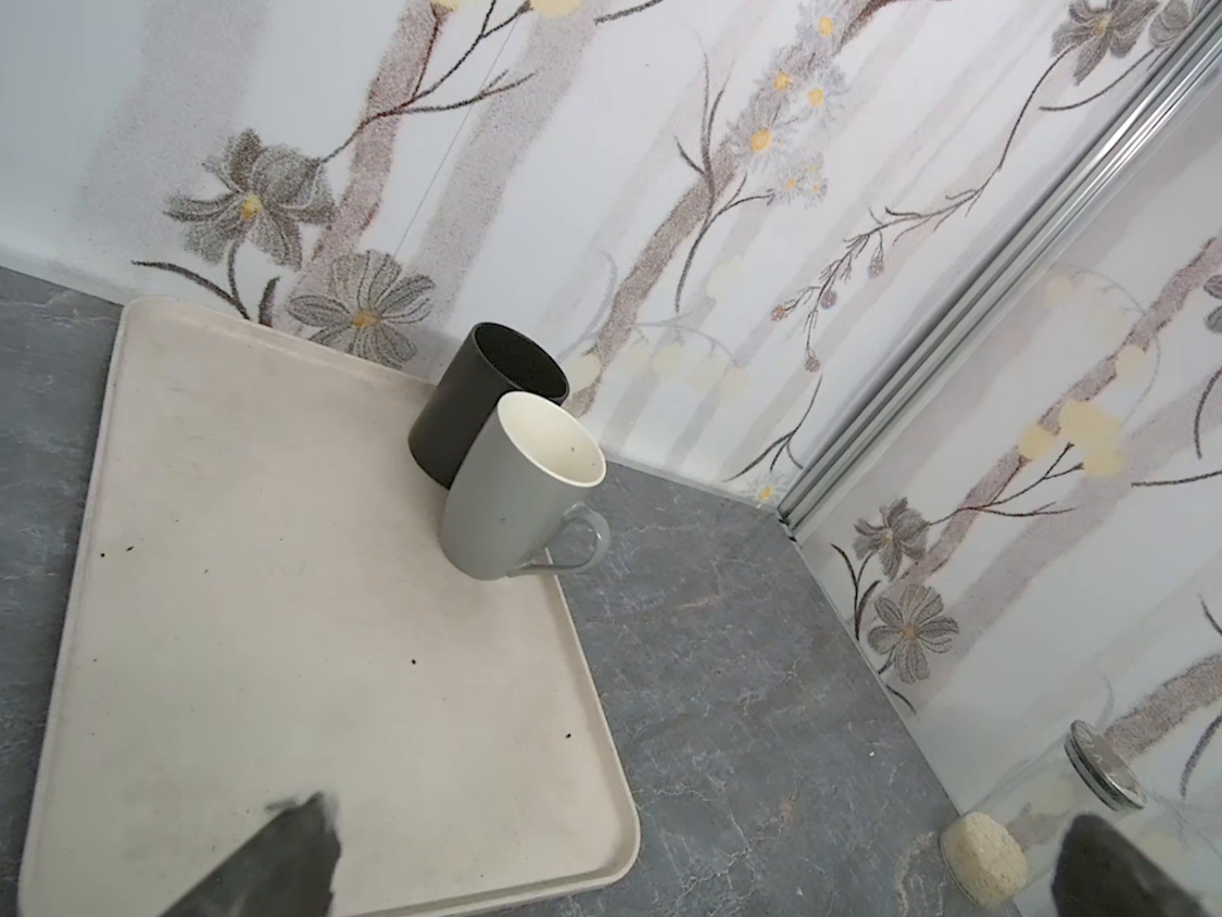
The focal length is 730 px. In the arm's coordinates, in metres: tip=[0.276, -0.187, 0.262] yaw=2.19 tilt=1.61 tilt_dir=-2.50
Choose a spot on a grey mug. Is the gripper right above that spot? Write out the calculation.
Grey mug: at (532, 468)
Where the gripper would land: below the image
Gap right in the image ≈ -0.001 m
Gap up in the image ≈ 0.321 m
Image right, in the arm's axes = (cos(yaw), sin(yaw)) = (cos(2.19), sin(2.19)) = (-0.580, 0.814)
Image up, in the arm's axes = (-sin(yaw), cos(yaw)) = (-0.814, -0.580)
Move = gap right · image right + gap up · image up = -0.001 · (-0.580, 0.814) + 0.321 · (-0.814, -0.580) = (-0.261, -0.187) m
New position = tip + move = (0.276, -0.187) + (-0.261, -0.187) = (0.015, -0.374) m
Length of the move = √((-0.261)² + (-0.187)²) = 0.321 m
Lined up (within 0.02 m)? 0.321 ≥ 0.02, so no
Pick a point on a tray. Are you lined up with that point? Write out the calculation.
Tray: at (287, 654)
Where the gripper would land: below the image
Gap right in the image ≈ -0.057 m
Gap up in the image ≈ 0.223 m
Image right, in the arm's axes = (cos(yaw), sin(yaw)) = (cos(2.19), sin(2.19)) = (-0.580, 0.814)
Image up, in the arm's axes = (-sin(yaw), cos(yaw)) = (-0.814, -0.580)
Move = gap right · image right + gap up · image up = -0.057 · (-0.580, 0.814) + 0.223 · (-0.814, -0.580) = (-0.148, -0.176) m
New position = tip + move = (0.276, -0.187) + (-0.148, -0.176) = (0.128, -0.363) m
Length of the move = √((-0.148)² + (-0.176)²) = 0.230 m
Lined up (within 0.02 m)? 0.230 ≥ 0.02, so no
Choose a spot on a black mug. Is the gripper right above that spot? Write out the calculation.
Black mug: at (482, 368)
Where the gripper would land: below the image
Gap right in the image ≈ -0.056 m
Gap up in the image ≈ 0.404 m
Image right, in the arm's axes = (cos(yaw), sin(yaw)) = (cos(2.19), sin(2.19)) = (-0.580, 0.814)
Image up, in the arm's axes = (-sin(yaw), cos(yaw)) = (-0.814, -0.580)
Move = gap right · image right + gap up · image up = -0.056 · (-0.580, 0.814) + 0.404 · (-0.814, -0.580) = (-0.296, -0.280) m
New position = tip + move = (0.276, -0.187) + (-0.296, -0.280) = (-0.020, -0.467) m
Length of the move = √((-0.296)² + (-0.280)²) = 0.407 m
Lined up (within 0.02 m)? 0.407 ≥ 0.02, so no
